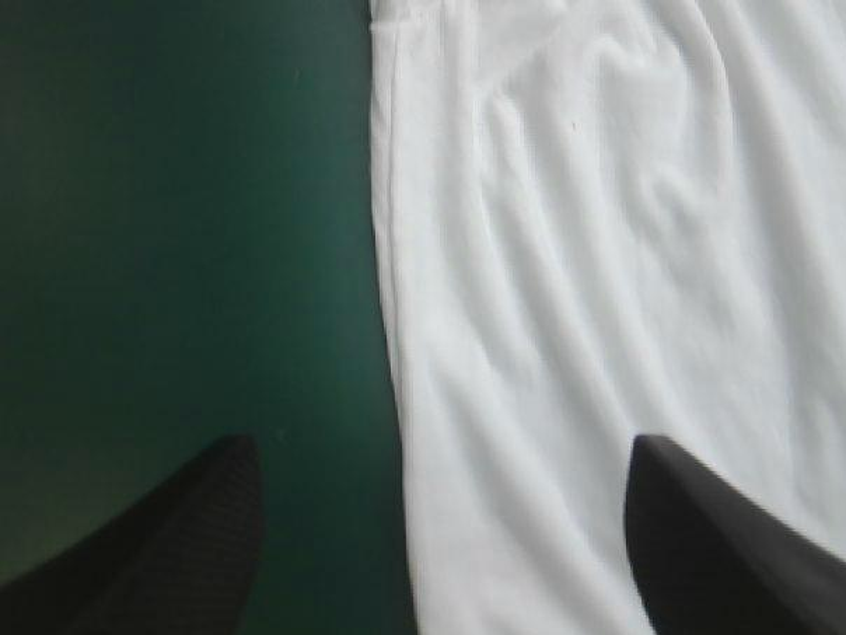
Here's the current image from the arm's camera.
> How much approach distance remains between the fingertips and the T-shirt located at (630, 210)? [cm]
About 16.1 cm.
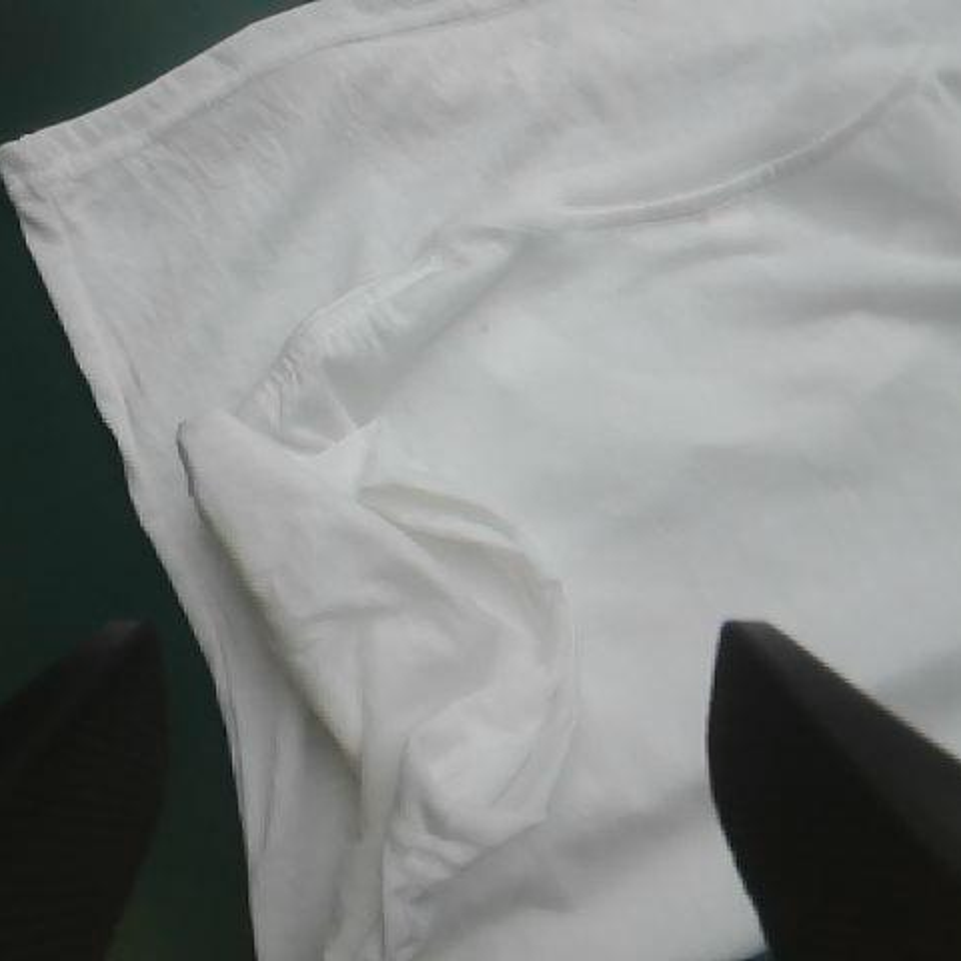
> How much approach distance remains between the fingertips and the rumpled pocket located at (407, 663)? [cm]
About 12.8 cm.
